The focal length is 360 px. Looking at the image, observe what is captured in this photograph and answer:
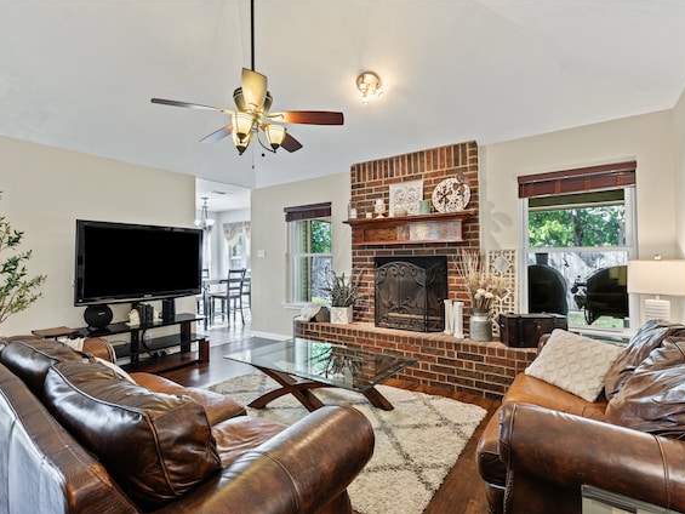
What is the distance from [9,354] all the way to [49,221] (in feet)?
9.55

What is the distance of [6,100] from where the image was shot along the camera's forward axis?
3.03 m

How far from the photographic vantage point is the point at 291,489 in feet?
3.07

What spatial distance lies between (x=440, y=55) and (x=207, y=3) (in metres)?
1.88

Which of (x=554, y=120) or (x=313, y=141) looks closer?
(x=554, y=120)

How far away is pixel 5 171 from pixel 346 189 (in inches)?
143

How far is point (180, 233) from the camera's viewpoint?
427cm

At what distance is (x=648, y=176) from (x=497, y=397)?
2270 millimetres

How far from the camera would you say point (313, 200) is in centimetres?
516

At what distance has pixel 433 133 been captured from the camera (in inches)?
152

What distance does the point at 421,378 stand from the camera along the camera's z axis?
3645 mm

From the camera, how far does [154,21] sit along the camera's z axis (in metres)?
2.72

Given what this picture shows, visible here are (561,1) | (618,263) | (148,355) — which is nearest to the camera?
(561,1)

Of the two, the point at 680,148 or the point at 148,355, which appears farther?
the point at 148,355

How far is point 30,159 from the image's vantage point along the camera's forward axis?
351 cm

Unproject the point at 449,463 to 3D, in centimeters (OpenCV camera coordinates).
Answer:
(62, 121, 212)

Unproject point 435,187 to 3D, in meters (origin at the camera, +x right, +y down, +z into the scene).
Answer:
(1.04, -0.78, 4.06)

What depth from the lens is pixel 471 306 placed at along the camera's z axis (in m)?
3.78

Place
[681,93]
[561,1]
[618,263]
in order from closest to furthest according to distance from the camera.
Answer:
[561,1]
[681,93]
[618,263]

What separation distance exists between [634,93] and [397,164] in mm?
2189

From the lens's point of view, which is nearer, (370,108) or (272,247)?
(370,108)

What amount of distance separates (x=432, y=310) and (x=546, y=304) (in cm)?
110

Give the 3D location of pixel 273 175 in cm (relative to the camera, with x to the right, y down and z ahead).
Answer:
(-103, -122, 530)
